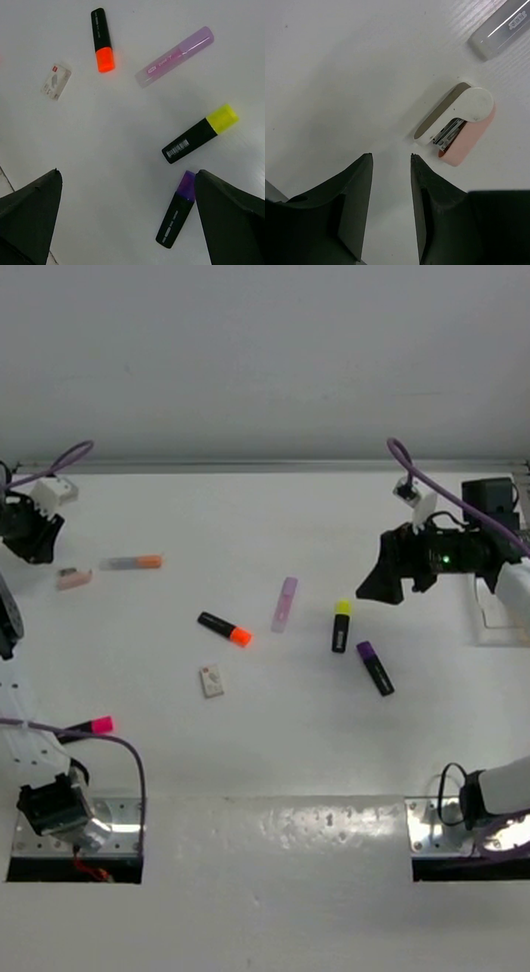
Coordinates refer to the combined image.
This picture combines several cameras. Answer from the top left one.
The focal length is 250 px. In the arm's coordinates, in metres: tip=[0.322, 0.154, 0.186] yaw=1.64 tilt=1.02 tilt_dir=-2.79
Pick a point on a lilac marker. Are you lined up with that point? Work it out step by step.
Lilac marker: at (175, 56)
Spot straight below the gripper: (190, 169)
Error right in the picture ≈ -0.015 m
Error up in the picture ≈ 0.153 m
Picture right, in the arm's axes = (cos(yaw), sin(yaw)) = (cos(1.64), sin(1.64)) = (-0.069, 0.998)
Picture up, in the arm's axes = (-sin(yaw), cos(yaw)) = (-0.998, -0.069)
Move = error right × picture right + error up × picture up = -0.015 × (-0.069, 0.998) + 0.153 × (-0.998, -0.069) = (-0.152, -0.026) m
New position = tip + move = (0.322, 0.154) + (-0.152, -0.026) = (0.170, 0.128) m
Length of the move = √((-0.152)² + (-0.026)²) = 0.154 m
Lined up (within 0.02 m)? 0.154 ≥ 0.02, so no
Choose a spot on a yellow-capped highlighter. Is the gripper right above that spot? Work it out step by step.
Yellow-capped highlighter: at (200, 134)
Spot straight below the gripper: (190, 169)
Error right in the picture ≈ 0.015 m
Error up in the picture ≈ 0.045 m
Picture right, in the arm's axes = (cos(yaw), sin(yaw)) = (cos(1.64), sin(1.64)) = (-0.069, 0.998)
Picture up, in the arm's axes = (-sin(yaw), cos(yaw)) = (-0.998, -0.069)
Move = error right × picture right + error up × picture up = 0.015 × (-0.069, 0.998) + 0.045 × (-0.998, -0.069) = (-0.046, 0.012) m
New position = tip + move = (0.322, 0.154) + (-0.046, 0.012) = (0.276, 0.166) m
Length of the move = √((-0.046)² + 0.012²) = 0.048 m
Lined up (within 0.02 m)? 0.048 ≥ 0.02, so no
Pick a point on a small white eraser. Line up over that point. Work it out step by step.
Small white eraser: at (55, 82)
Spot straight below the gripper: (190, 169)
Error right in the picture ≈ -0.218 m
Error up in the picture ≈ 0.145 m
Picture right, in the arm's axes = (cos(yaw), sin(yaw)) = (cos(1.64), sin(1.64)) = (-0.069, 0.998)
Picture up, in the arm's axes = (-sin(yaw), cos(yaw)) = (-0.998, -0.069)
Move = error right × picture right + error up × picture up = -0.218 × (-0.069, 0.998) + 0.145 × (-0.998, -0.069) = (-0.130, -0.228) m
New position = tip + move = (0.322, 0.154) + (-0.130, -0.228) = (0.192, -0.074) m
Length of the move = √((-0.130)² + (-0.228)²) = 0.262 m
Lined up before moving (within 0.02 m)? 0.262 ≥ 0.02, so no
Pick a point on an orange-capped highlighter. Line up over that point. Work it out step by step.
Orange-capped highlighter: at (101, 40)
Spot straight below the gripper: (190, 169)
Error right in the picture ≈ -0.129 m
Error up in the picture ≈ 0.198 m
Picture right, in the arm's axes = (cos(yaw), sin(yaw)) = (cos(1.64), sin(1.64)) = (-0.069, 0.998)
Picture up, in the arm's axes = (-sin(yaw), cos(yaw)) = (-0.998, -0.069)
Move = error right × picture right + error up × picture up = -0.129 × (-0.069, 0.998) + 0.198 × (-0.998, -0.069) = (-0.189, -0.142) m
New position = tip + move = (0.322, 0.154) + (-0.189, -0.142) = (0.133, 0.012) m
Length of the move = √((-0.189)² + (-0.142)²) = 0.236 m
Lined up before moving (within 0.02 m)? 0.236 ≥ 0.02, so no
